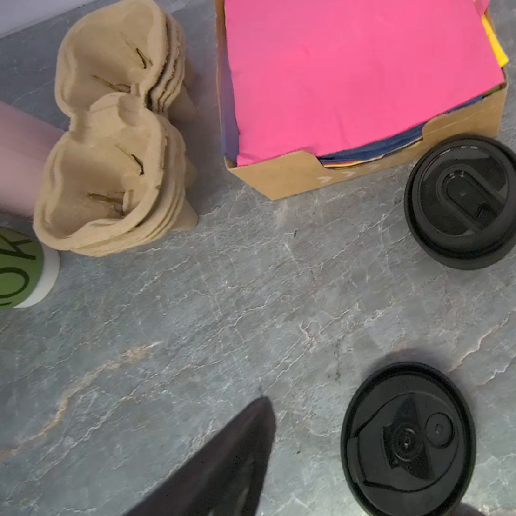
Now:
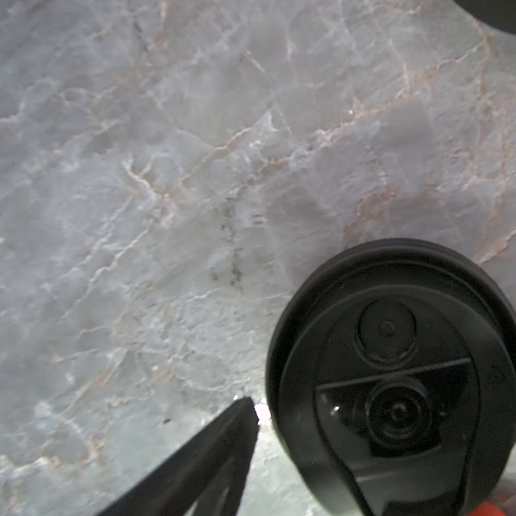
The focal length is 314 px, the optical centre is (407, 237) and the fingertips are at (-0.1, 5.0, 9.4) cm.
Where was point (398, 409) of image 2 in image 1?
[406, 442]
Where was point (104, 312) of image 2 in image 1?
[280, 392]
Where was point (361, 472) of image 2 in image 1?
[389, 474]
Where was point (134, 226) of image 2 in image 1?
[298, 352]
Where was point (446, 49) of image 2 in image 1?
[429, 276]
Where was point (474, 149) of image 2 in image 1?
[443, 317]
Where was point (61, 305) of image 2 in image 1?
[263, 388]
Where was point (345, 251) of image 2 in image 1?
[386, 365]
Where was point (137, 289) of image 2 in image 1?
[295, 381]
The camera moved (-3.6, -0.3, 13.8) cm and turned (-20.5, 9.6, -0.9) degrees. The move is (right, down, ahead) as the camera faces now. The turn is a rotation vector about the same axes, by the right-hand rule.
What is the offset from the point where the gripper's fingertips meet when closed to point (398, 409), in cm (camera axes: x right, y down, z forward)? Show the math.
Match in image 1: (406, 442)
Lens distortion: small, but non-square pixels can throw off triangulation
Depth by eye ~ 9.0 cm
Right of the camera ~ -0.2 cm
Down from the camera ~ 4.6 cm
From the fingertips = (right, down, depth) - fingertips = (-0.2, 4.6, 9.0) - (-0.1, 5.0, 9.4) = (-0.1, -0.4, -0.4) cm
Between the fingers? yes
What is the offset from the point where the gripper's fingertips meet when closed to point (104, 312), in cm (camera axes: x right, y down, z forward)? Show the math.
Match in image 1: (280, 392)
Lens distortion: small
Corrected for the turn = (280, 392) rotated by (20.5, -9.6, 0.9) degrees = (229, 273)
Disparity in x = 229 - 104 = 125 px
Pixels from centre = 229 - 407 = -178 px
Depth = (focal length * move right - pixels from centre * move ahead) / disparity = (314 * (-3.6) - (-178) * 13.8) / 125 = (-1130.4 - (-2456.4)) / 125 = 1326 / 125 = 10.6 cm
Right of the camera = (x - centre x) * depth / focal length = (104 - 407) * 10.6 / 314 = -10.2 cm
Down from the camera = (y - centre y) * depth / focal length = (312 - 237) * 10.6 / 314 = 2.5 cm
From the fingertips = (right, down, depth) - fingertips = (-10.2, 2.5, 10.6) - (-0.1, 5.0, 9.4) = (-10.1, -2.5, 1.2) cm
Between the fingers? no
